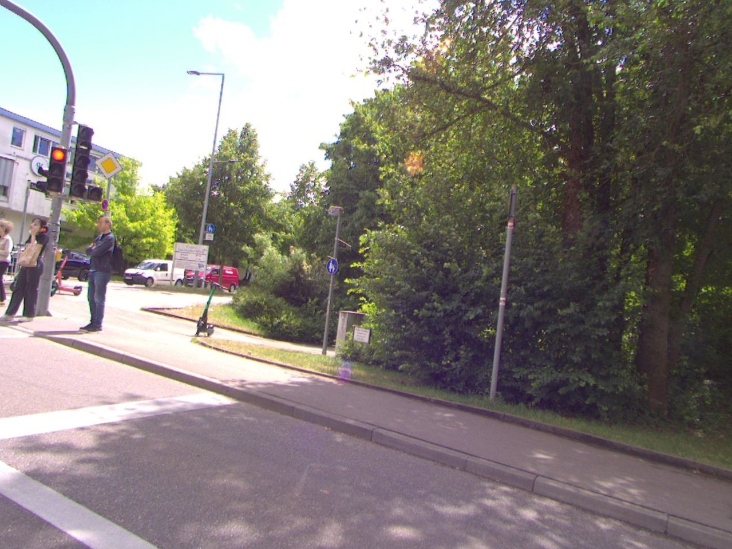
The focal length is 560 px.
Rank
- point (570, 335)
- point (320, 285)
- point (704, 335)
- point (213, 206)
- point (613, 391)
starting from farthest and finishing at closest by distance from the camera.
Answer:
1. point (213, 206)
2. point (320, 285)
3. point (704, 335)
4. point (570, 335)
5. point (613, 391)

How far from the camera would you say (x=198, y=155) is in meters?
28.2

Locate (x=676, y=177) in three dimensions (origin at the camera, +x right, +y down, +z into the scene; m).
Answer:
(4.25, -1.28, 7.81)

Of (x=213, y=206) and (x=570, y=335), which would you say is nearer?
(x=570, y=335)

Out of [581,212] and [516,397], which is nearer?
[516,397]

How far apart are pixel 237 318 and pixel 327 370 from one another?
38.2ft

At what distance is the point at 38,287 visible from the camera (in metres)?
10.1

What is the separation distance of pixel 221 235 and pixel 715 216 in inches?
885

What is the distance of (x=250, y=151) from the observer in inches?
1129

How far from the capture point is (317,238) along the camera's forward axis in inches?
1098

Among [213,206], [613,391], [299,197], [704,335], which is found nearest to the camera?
[613,391]

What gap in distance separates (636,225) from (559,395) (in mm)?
2715

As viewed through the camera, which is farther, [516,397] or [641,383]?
[641,383]

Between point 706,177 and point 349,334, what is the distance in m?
9.78

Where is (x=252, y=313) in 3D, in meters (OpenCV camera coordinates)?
(-4.13, 1.37, 20.48)

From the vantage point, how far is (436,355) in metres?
9.14

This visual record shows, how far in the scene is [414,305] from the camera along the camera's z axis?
9.36 metres

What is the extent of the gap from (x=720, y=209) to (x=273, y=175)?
76.0 ft

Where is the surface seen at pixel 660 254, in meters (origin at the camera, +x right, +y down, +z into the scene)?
(4.51, -0.29, 8.72)

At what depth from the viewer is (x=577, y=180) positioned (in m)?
10.1

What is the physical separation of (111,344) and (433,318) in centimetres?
494

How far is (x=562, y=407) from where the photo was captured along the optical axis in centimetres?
850

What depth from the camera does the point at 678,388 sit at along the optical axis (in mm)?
9419
